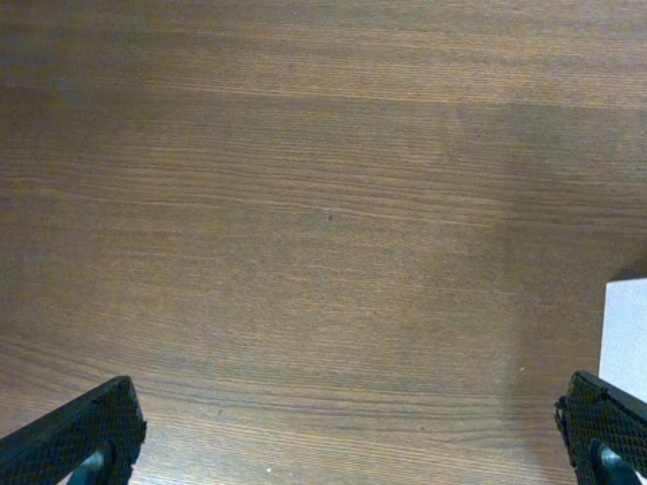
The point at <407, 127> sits 37.1 centimetres from the camera.
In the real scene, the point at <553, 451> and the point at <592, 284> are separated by 13.0 centimetres, point to point.
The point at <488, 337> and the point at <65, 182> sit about 39.8 centimetres from each other.
